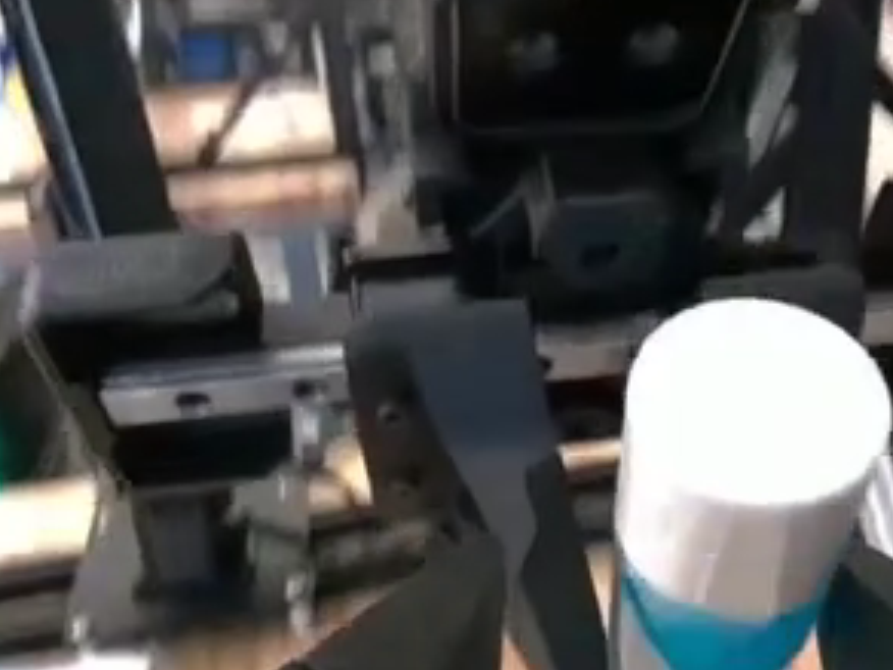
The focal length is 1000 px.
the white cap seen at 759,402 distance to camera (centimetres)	8.2
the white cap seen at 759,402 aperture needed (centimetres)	2.0
